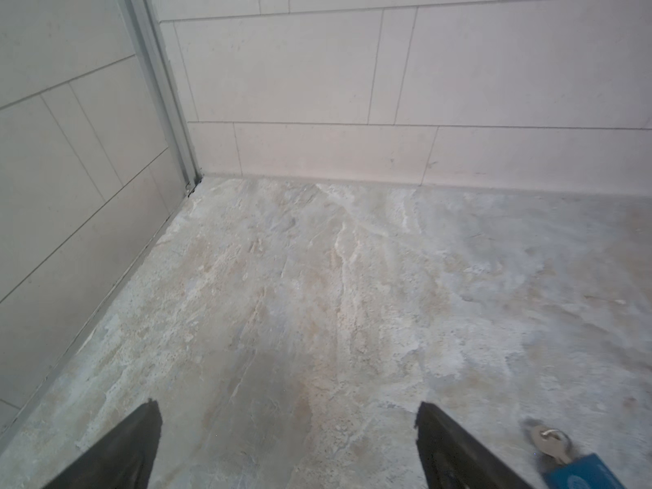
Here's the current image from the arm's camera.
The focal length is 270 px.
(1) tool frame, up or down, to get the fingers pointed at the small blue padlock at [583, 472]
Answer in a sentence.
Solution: To aim directly at the small blue padlock at [583, 472], the end effector must shift, in its own frame, down.
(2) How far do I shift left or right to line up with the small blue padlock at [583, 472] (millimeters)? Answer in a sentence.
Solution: Laterally, the small blue padlock at [583, 472] lies away from the gripper tips by 186 millimeters right.
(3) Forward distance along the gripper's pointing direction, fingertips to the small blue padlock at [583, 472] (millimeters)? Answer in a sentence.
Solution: To be level with the small blue padlock at [583, 472], the gripper must still advance 32 millimeters.
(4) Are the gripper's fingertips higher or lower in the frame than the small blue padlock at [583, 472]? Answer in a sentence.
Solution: In the frame, the gripper's fingertips appear higher than the small blue padlock at [583, 472].
